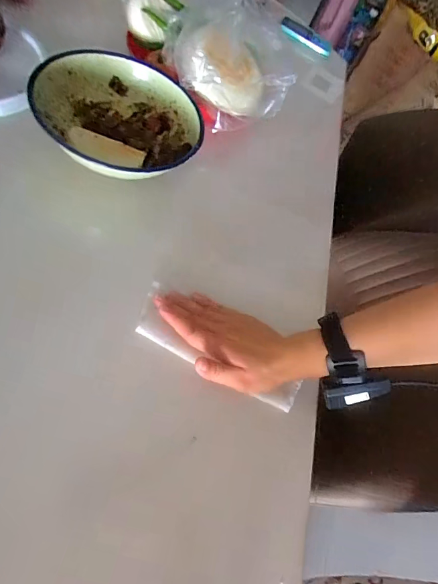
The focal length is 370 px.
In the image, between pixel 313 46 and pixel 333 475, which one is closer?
pixel 333 475

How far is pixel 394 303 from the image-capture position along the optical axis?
35.8 centimetres

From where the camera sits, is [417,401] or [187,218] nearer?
[417,401]

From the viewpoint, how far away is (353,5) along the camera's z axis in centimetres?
154.5

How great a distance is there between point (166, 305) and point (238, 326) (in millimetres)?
81

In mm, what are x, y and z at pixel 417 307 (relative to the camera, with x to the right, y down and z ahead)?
(179, 14, 336)

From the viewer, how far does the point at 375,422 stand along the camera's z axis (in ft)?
1.46

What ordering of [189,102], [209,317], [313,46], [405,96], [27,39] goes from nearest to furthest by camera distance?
[209,317] → [189,102] → [27,39] → [313,46] → [405,96]

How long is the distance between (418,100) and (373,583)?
59.83 inches

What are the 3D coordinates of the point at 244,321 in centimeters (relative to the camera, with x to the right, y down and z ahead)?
(2.8, 3.3, 41.1)

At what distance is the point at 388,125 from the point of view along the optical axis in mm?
868

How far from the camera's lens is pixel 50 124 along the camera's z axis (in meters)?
0.43

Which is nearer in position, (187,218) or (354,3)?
(187,218)

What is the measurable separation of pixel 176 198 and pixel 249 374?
1.180ft

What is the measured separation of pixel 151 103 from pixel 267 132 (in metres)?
0.17

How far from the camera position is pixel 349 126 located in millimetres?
1420

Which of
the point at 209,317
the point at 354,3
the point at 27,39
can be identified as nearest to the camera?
the point at 209,317

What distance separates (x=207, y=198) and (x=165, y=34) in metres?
0.24

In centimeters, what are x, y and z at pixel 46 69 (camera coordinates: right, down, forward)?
(-20.0, -25.8, 43.2)

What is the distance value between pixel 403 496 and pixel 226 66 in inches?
21.95

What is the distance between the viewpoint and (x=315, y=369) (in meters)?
0.38

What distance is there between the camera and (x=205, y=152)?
564 millimetres

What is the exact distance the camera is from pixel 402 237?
22.40 inches
